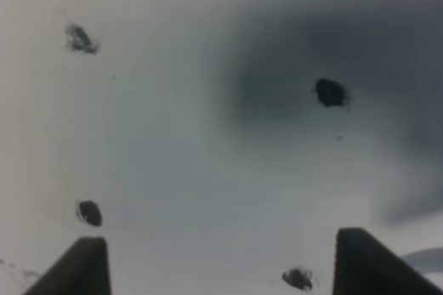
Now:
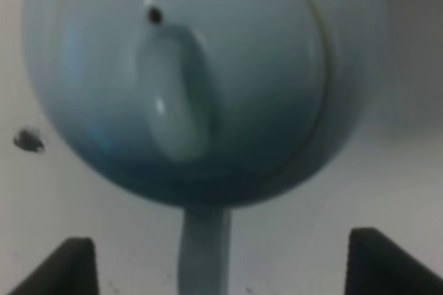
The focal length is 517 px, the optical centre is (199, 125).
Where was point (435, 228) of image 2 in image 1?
out of view
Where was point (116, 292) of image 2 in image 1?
out of view
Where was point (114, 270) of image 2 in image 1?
out of view
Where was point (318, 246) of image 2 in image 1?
out of view
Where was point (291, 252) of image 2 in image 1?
out of view
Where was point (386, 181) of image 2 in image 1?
out of view
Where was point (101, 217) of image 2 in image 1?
out of view
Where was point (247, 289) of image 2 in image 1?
out of view
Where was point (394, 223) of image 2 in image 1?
out of view
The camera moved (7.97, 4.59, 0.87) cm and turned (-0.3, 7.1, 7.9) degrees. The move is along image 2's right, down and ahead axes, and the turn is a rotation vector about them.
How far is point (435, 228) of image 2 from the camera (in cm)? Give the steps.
Match in image 1: out of view, so can't triangulate
Depth ≈ 17.4 cm
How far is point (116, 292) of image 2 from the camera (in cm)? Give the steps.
Match in image 1: out of view, so can't triangulate
Depth ≈ 20.7 cm
